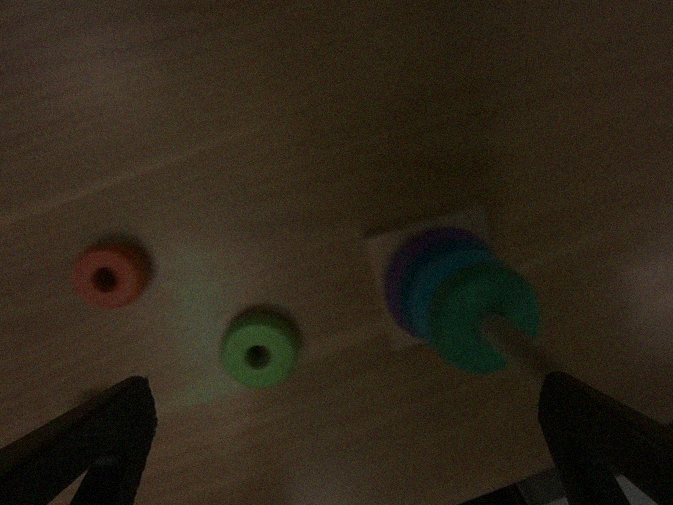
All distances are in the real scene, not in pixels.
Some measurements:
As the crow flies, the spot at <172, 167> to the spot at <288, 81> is 4 inches.
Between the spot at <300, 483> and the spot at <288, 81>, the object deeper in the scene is the spot at <300, 483>.
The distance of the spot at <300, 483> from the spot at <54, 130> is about 12 inches.
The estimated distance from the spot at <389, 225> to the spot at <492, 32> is 6 inches.
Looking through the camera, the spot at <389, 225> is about 11 inches away.
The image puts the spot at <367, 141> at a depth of 11 inches.
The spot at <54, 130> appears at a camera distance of 10 inches.
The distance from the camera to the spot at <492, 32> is 11 inches.
